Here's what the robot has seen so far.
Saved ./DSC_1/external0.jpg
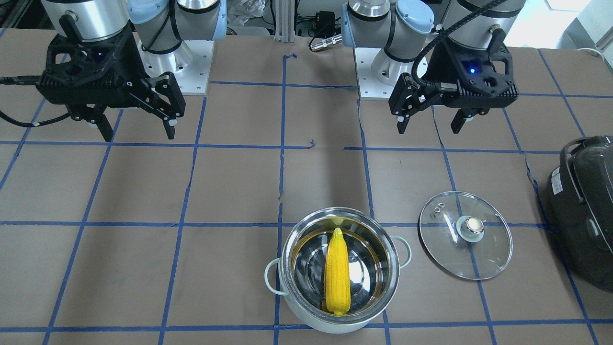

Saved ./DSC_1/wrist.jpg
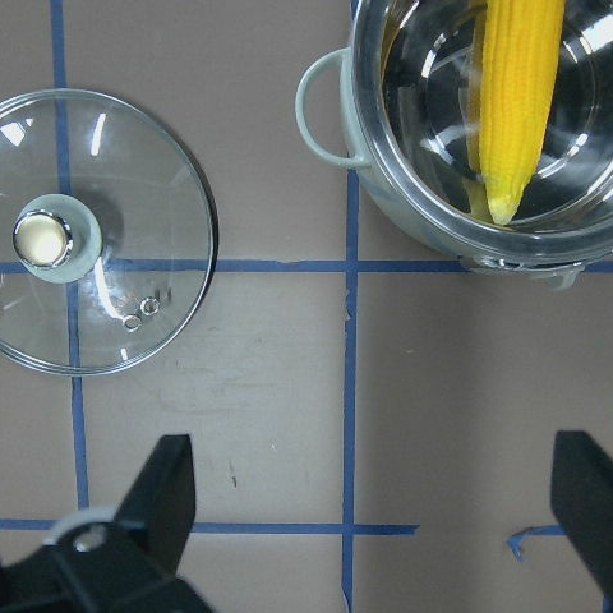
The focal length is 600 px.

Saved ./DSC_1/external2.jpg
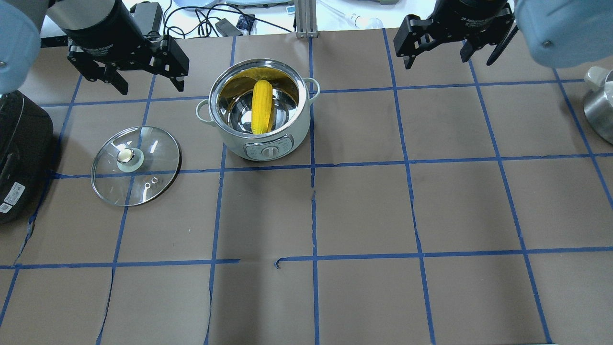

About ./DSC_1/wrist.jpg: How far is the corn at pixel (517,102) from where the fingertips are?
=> 12.1 in
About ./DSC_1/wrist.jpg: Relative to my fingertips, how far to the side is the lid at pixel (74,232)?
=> 8.2 in to the left
